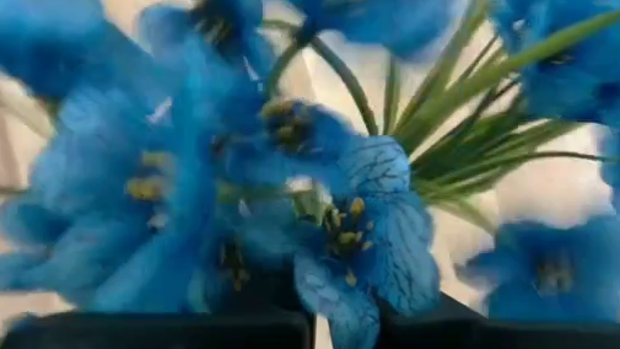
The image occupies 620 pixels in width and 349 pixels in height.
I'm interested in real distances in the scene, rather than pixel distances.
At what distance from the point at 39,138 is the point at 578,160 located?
485mm

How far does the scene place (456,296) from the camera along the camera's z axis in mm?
354

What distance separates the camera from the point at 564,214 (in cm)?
39.8

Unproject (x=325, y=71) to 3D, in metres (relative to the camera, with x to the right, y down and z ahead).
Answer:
(0.013, -0.090, 0.347)

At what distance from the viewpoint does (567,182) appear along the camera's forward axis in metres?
0.403

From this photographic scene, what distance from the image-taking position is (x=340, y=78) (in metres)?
0.351

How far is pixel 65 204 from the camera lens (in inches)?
3.54

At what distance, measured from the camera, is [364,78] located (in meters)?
0.356

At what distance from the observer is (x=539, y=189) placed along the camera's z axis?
0.393 metres

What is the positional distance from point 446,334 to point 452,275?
1.106 ft

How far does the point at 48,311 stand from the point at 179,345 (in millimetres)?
300

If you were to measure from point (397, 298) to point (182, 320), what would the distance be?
0.132 ft

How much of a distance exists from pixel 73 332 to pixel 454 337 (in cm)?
3.7

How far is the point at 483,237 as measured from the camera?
36.8 cm

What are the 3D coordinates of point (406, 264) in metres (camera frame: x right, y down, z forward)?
(0.017, 0.016, 0.073)

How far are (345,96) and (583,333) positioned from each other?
12.74 inches

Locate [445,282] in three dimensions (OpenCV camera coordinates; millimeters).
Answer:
(116, 93, 354)

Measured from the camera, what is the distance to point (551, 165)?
1.315 ft
